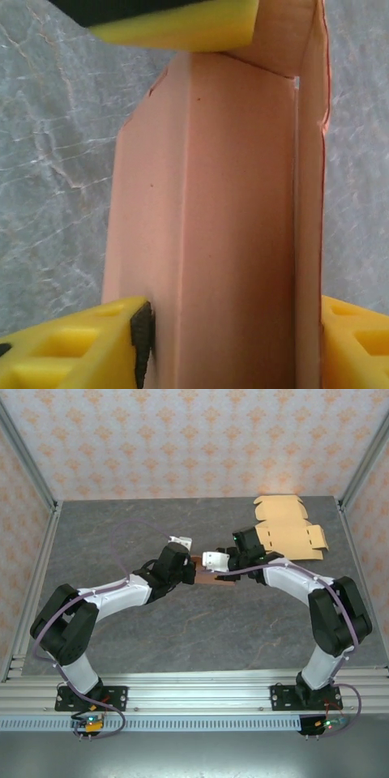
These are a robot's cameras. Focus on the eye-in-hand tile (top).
For the fingers to point right at the paper box at (x=221, y=228), the wrist-cam view says move up.
The distance from the camera to the paper box at (x=221, y=228) is 3.3in.
